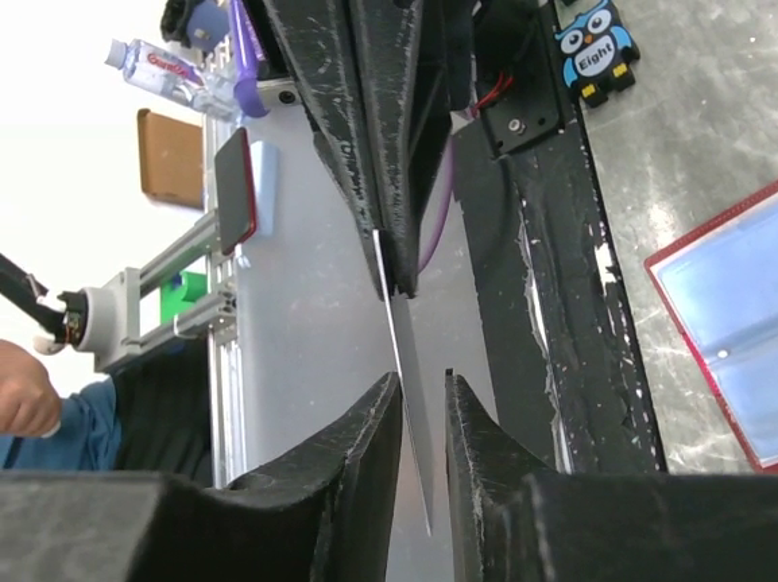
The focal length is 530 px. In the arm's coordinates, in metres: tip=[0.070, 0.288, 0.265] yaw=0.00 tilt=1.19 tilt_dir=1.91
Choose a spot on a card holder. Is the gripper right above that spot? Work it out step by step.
Card holder: pixel (759, 288)
Going straight down, the gripper lands at: (690, 405)
Error right in the picture ≈ 0.047 m
Error up in the picture ≈ 0.068 m
Picture right, in the arm's axes = (cos(yaw), sin(yaw)) = (cos(0.00), sin(0.00)) = (1.000, 0.000)
Picture up, in the arm's axes = (-sin(yaw), cos(yaw)) = (0.000, 1.000)
Move = error right * picture right + error up * picture up = 0.047 * (1.000, 0.000) + 0.068 * (0.000, 1.000) = (0.047, 0.068) m
New position = tip + move = (0.070, 0.288) + (0.047, 0.068) = (0.117, 0.356) m
Length of the move = sqrt(0.047^2 + 0.068^2) = 0.083 m
Lined up (within 0.02 m)? 0.083 >= 0.02, so no
